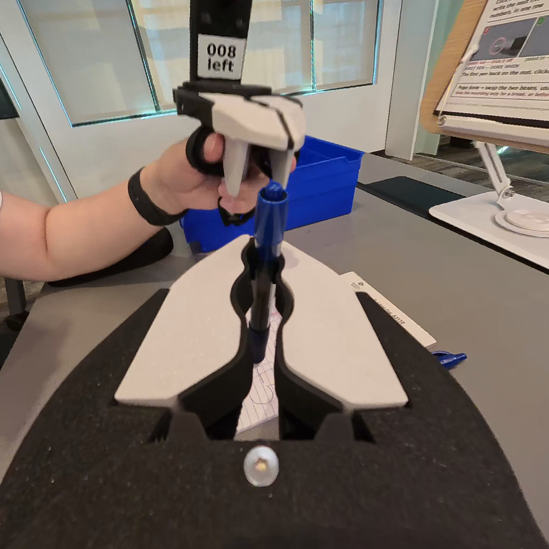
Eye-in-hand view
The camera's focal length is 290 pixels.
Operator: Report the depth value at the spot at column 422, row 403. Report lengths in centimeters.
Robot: about 6.5 centimeters
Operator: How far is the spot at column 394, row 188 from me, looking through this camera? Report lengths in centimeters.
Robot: about 57.8 centimeters
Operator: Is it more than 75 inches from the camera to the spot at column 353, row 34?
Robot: yes
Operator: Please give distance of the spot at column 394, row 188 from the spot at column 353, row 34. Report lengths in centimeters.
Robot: about 311.7 centimeters
